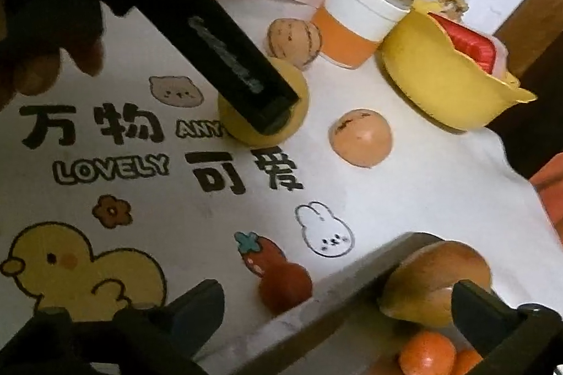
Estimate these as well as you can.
(1) If an opening were sized for the small red tomato at (286, 285) but the tan round fruit at (362, 134) needed to pass through, would it be too narrow or too wide?
Solution: too narrow
(2) If I want to set a napkin beside the brown fruit at (417, 290) on the side away from the small red tomato at (286, 285), which side of the brown fruit at (417, 290) is that in the image, left or right?
Solution: right
(3) If the brown fruit at (417, 290) shifted slightly right in the frame, would the horizontal distance between the brown fruit at (417, 290) and the small red tomato at (286, 285) shrink?
Solution: no
(4) Would the small red tomato at (286, 285) take up less of the picture if it were relocated to the tan round fruit at (362, 134)'s position?
Solution: yes
(5) With only a small cloth at hand, which would be easier to cover completely, the tan round fruit at (362, 134) or the small red tomato at (286, 285)?
Solution: the small red tomato
